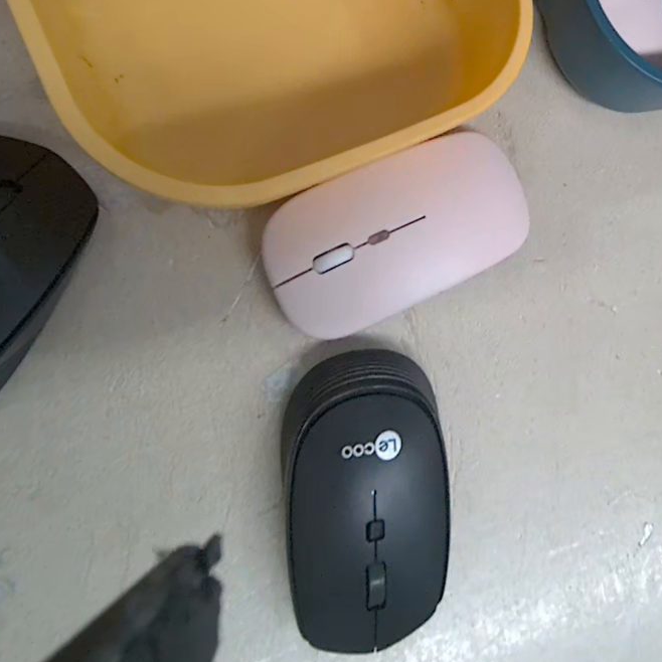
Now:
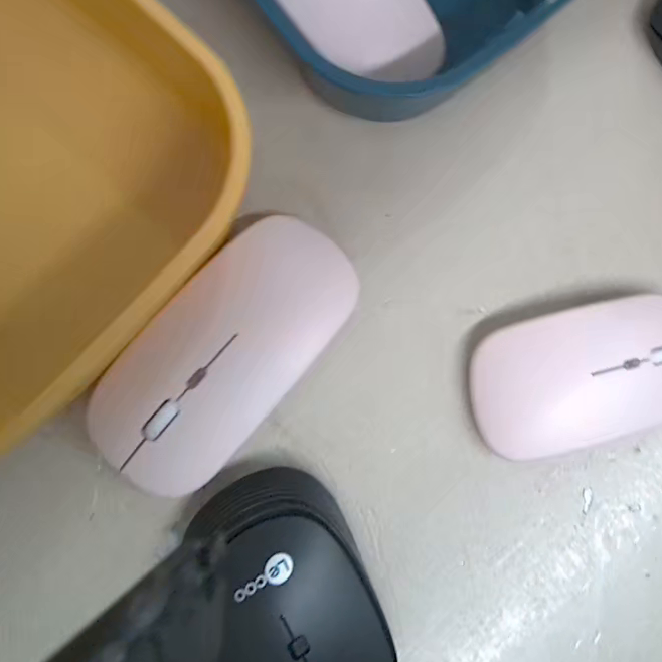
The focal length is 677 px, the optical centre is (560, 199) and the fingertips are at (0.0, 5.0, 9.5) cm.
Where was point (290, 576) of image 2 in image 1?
[394, 457]
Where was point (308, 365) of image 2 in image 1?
[461, 279]
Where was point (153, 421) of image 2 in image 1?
[326, 256]
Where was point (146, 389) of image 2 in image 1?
[331, 226]
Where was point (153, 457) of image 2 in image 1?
[309, 290]
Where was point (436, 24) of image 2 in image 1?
out of view
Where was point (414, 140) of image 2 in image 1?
[608, 132]
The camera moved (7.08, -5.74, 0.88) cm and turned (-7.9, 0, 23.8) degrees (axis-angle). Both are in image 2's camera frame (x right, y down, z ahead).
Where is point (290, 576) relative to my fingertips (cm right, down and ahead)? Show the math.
Same point in image 1: (394, 457)
Lens distortion: small
With the camera's turn undone = (394, 457) rotated by (7.9, 0, -23.8) degrees = (496, 399)
Parallax in x = 496 - 290 = 206 px
Pixels from centre = 496 - 560 = -64 px
Depth = (focal length * move right - pixels from centre * move ahead) / parallax = (677 * 7.08 - (-64) * 0.88) / 206 = (4793.16 - (-56.32)) / 206 = 4849.48 / 206 = 23.5 cm
Right of the camera ≈ -9.4 cm
Down from the camera ≈ 12.3 cm
From the fingertips = (right, down, depth) - fingertips = (-9.4, 12.3, 23.5) - (0.0, 5.0, 9.5) = (-9.4, 7.3, 14.0) cm
Would closing now pinch that exact spot? no
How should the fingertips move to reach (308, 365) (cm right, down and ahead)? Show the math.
Same point in image 1: (461, 279)
Lens distortion: small
With the camera's turn undone = (461, 279) rotated by (7.9, 0, -23.8) degrees = (483, 221)
Parallax in x = 483 - 308 = 175 px
Pixels from centre = 483 - 560 = -77 px
Depth = (focal length * move right - pixels from centre * move ahead) / parallax = (677 * 7.08 - (-77) * 0.88) / 175 = (4793.16 - (-67.76)) / 175 = 4860.92 / 175 = 27.8 cm
Right of the camera ≈ -10.3 cm
Down from the camera ≈ 6.4 cm
From the fingertips = (right, down, depth) - fingertips = (-10.3, 6.4, 27.8) - (0.0, 5.0, 9.5) = (-10.3, 1.4, 18.3) cm
Would closing now pinch that exact spot? no
